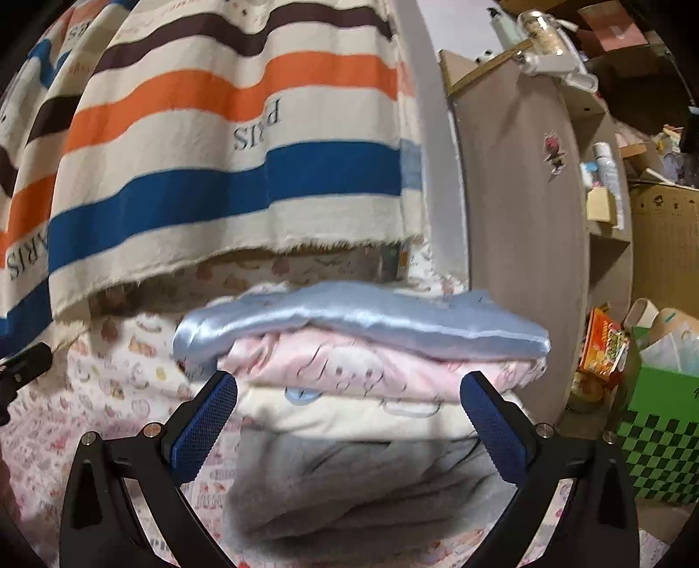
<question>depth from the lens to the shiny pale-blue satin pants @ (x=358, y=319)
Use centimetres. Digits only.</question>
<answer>15.8</answer>
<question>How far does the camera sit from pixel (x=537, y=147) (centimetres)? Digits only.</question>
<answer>22.4</answer>
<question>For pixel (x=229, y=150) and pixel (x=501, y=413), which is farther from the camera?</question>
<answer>pixel (x=229, y=150)</answer>
